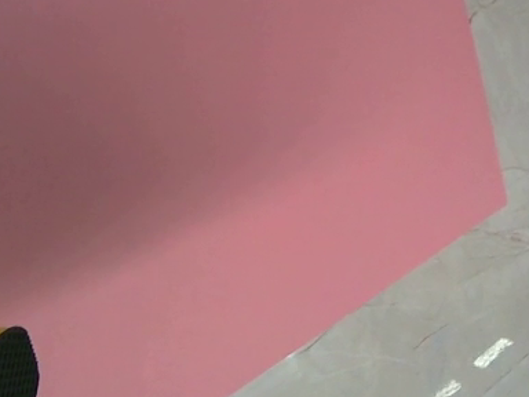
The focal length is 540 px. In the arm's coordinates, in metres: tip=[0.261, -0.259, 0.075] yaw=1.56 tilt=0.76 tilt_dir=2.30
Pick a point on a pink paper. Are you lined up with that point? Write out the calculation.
Pink paper: pixel (172, 106)
Spot straight below the gripper: (164, 292)
Gap right in the picture ≈ 0.001 m
Gap up in the picture ≈ 0.048 m
Picture right, in the arm's axes = (cos(yaw), sin(yaw)) = (cos(1.56), sin(1.56)) = (0.011, 1.000)
Picture up, in the arm's axes = (-sin(yaw), cos(yaw)) = (-1.000, 0.011)
Move = gap right · picture right + gap up · picture up = 0.001 · (0.011, 1.000) + 0.048 · (-1.000, 0.011) = (-0.048, 0.002) m
New position = tip + move = (0.261, -0.259) + (-0.048, 0.002) = (0.213, -0.257) m
Length of the move = √((-0.048)² + 0.002²) = 0.048 m
Lined up (within 0.02 m)? 0.048 ≥ 0.02, so no
